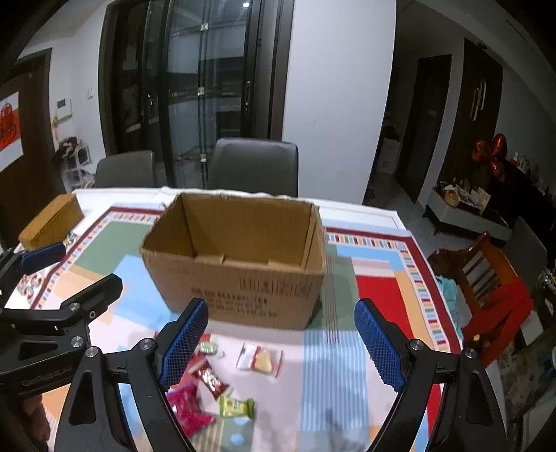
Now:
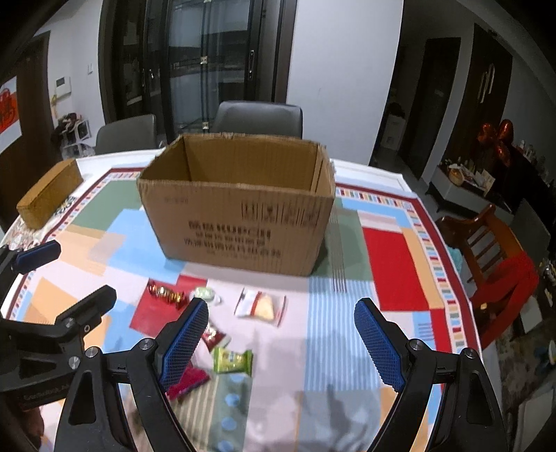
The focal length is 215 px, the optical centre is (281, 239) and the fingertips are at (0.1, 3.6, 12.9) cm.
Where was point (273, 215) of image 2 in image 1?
[269, 287]
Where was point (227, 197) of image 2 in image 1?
[226, 273]
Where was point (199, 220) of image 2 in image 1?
[201, 287]
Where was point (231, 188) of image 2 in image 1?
[229, 266]
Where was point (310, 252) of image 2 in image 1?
[304, 313]
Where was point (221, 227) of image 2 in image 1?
[222, 294]
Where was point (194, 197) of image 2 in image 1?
[195, 271]
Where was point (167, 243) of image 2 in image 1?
[171, 300]
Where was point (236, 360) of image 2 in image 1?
[240, 407]
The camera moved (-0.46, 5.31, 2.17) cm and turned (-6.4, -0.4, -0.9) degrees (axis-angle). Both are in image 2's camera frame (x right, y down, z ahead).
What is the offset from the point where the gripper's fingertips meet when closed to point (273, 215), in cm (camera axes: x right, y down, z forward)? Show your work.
Match in image 1: (269, 287)
Lens distortion: small
Corrected for the turn = (269, 287) rotated by (6.4, 0.4, 0.9) degrees = (270, 262)
Parallax in y = 262 - 215 = 47 px
Pixels from centre = 262 - 239 = 23 px
Depth = (focal length * move down - pixels from centre * move ahead) / parallax = (215 * 5.31 - 23 * 2.17) / 47 = (1141.65 - 49.91) / 47 = 1091.74 / 47 = 23.2 cm
Right of the camera = (x - centre x) * depth / focal length = (273 - 281) * 23.2 / 215 = -0.9 cm
Down from the camera = (y - centre y) * depth / focal length = (215 - 239) * 23.2 / 215 = -2.6 cm
Offset = (right, down, depth) - fingertips = (-0.9, -2.6, 23.2) - (0.1, 3.6, 12.9) = (-1.0, -6.2, 10.3) cm
Between the fingers? no
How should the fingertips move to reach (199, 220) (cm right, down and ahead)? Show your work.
Match in image 1: (201, 287)
Lens distortion: too large to triangulate
Depth by eye: about 23.7 cm
Right of the camera: about -9.5 cm
Down from the camera: about -2.2 cm
Offset = (right, down, depth) - fingertips = (-9.5, -2.2, 23.7) - (0.1, 3.6, 12.9) = (-9.6, -5.8, 10.8) cm
Between the fingers? no
